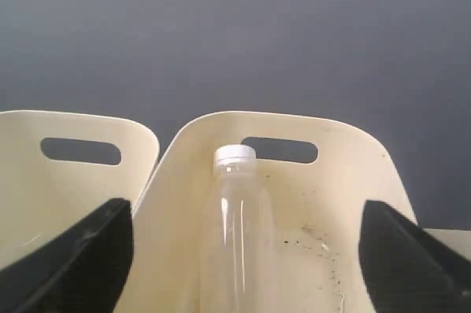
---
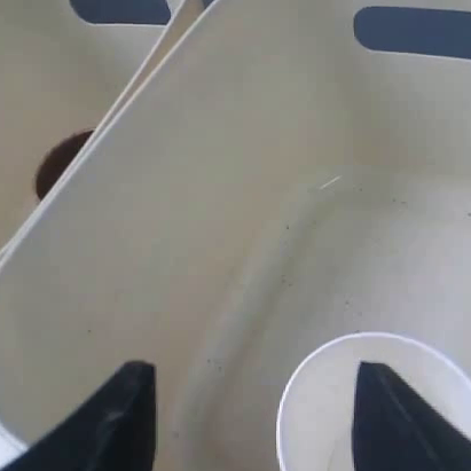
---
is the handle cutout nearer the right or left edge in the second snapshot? Right.
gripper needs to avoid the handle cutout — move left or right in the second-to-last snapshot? Right.
